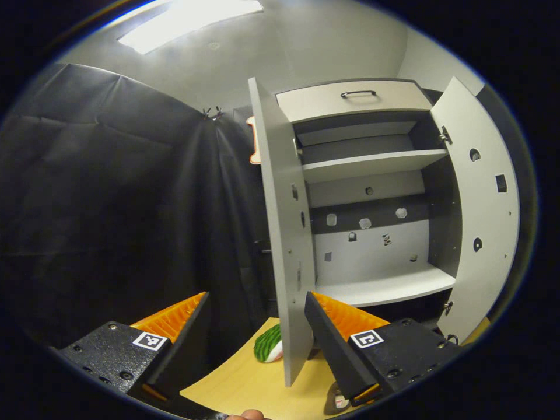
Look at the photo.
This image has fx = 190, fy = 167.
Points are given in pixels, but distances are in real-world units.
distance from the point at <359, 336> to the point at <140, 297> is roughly 53.9 cm
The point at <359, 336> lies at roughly 6.7 cm from the camera.
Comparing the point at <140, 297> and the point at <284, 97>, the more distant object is the point at <284, 97>.
